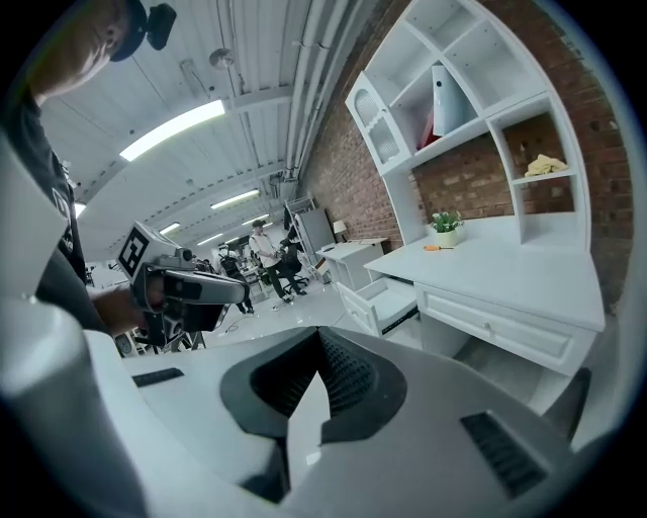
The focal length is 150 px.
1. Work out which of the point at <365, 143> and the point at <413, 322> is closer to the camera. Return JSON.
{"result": "point at <413, 322>"}
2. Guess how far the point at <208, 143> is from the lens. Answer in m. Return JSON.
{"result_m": 1.66}
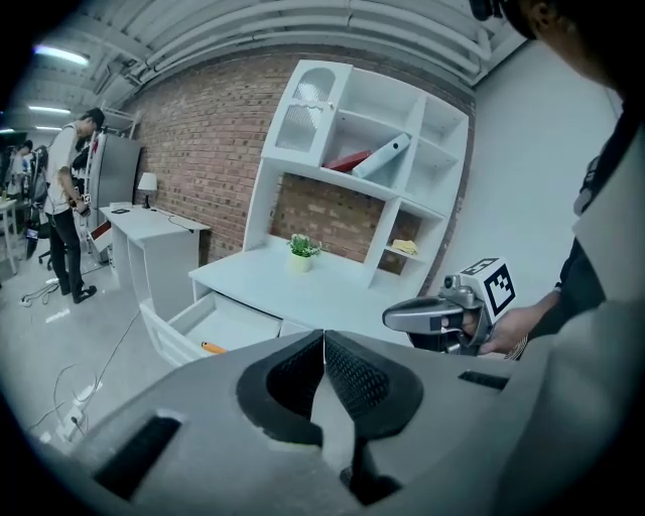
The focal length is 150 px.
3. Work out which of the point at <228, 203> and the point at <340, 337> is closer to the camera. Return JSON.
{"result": "point at <340, 337>"}
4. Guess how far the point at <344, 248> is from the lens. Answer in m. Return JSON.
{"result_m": 1.05}
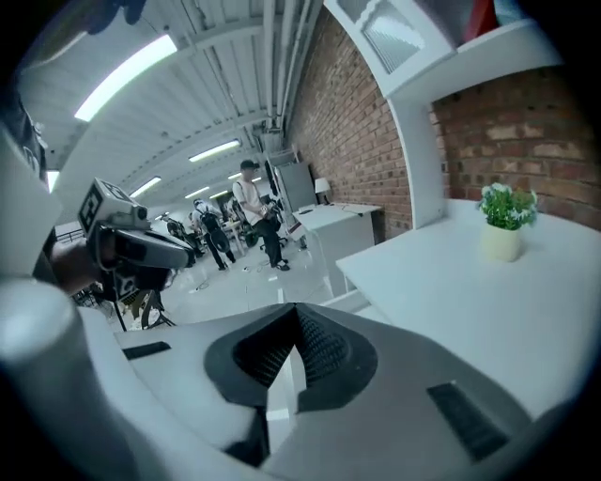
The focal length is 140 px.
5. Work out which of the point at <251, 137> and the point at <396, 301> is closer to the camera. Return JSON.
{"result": "point at <396, 301>"}
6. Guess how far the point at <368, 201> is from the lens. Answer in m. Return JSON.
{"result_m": 1.18}
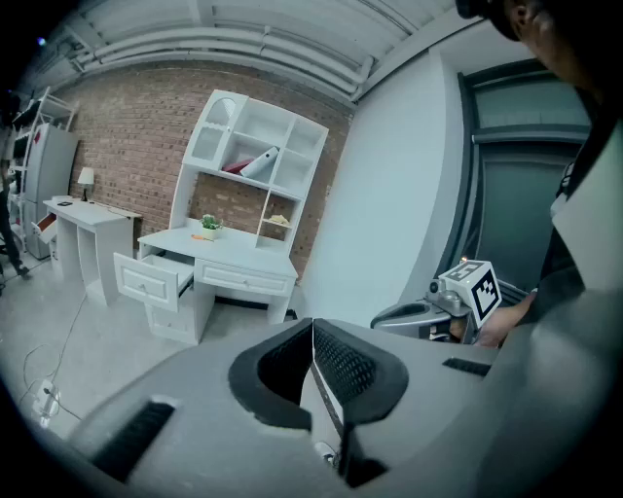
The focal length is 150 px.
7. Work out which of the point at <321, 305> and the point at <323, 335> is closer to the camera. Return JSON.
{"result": "point at <323, 335>"}
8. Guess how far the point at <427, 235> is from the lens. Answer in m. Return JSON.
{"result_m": 0.53}
